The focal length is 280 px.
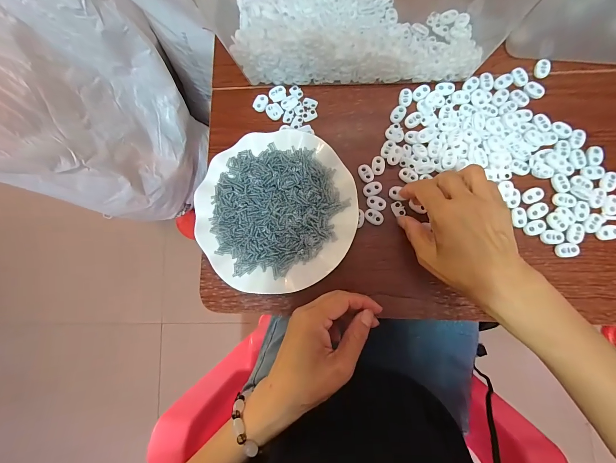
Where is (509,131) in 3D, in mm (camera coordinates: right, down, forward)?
(230, -114, 322)

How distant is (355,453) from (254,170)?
14.33 inches

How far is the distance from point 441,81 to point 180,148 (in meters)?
0.56

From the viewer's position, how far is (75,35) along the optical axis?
0.50 meters

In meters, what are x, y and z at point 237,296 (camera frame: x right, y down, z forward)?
(-0.084, 0.078, 0.339)

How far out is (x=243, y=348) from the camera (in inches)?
23.32

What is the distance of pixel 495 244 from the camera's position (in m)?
0.24

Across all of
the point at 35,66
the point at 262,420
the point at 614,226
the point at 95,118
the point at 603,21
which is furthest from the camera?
the point at 95,118

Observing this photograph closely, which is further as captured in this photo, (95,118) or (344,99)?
(95,118)

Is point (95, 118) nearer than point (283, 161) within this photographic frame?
No

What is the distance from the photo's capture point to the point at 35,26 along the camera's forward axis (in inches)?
18.15

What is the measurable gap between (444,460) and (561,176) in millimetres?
359

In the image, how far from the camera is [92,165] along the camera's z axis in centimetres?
49.1

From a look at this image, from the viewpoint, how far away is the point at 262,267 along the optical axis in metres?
0.32

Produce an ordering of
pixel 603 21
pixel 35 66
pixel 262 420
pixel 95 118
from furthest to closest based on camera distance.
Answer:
1. pixel 95 118
2. pixel 35 66
3. pixel 603 21
4. pixel 262 420

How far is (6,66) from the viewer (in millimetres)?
395

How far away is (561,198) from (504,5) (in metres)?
0.23

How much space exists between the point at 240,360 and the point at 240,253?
332 millimetres

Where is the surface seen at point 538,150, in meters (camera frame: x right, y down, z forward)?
(0.261, -0.092, 0.320)

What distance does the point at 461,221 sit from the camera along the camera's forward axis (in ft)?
0.79

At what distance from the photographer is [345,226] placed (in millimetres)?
317
